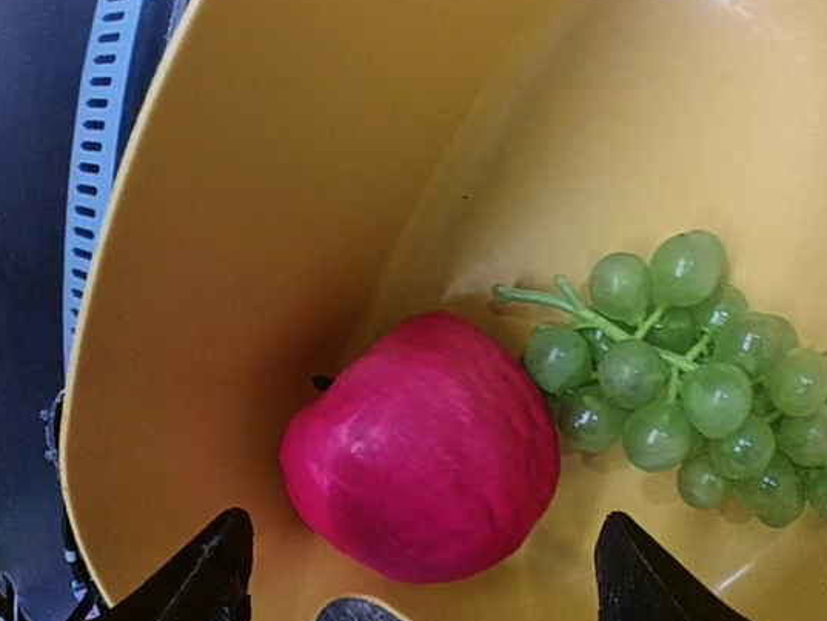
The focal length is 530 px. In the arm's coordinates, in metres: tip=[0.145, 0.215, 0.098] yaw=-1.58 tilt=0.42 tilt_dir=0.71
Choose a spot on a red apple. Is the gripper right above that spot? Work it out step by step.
Red apple: at (424, 444)
Spot straight below the gripper: (447, 498)
Error right in the image ≈ -0.006 m
Error up in the image ≈ 0.013 m
Image right, in the arm's axes = (cos(yaw), sin(yaw)) = (cos(-1.58), sin(-1.58)) = (-0.009, -1.000)
Image up, in the arm's axes = (-sin(yaw), cos(yaw)) = (1.000, -0.009)
Move = error right · image right + error up · image up = -0.006 · (-0.009, -1.000) + 0.013 · (1.000, -0.009) = (0.013, 0.006) m
Goal = tip + move = (0.145, 0.215) + (0.013, 0.006) = (0.158, 0.221) m
Length of the move = √(0.013² + 0.006²) = 0.014 m
Lined up (within 0.02 m)? 0.014 < 0.02, so yes
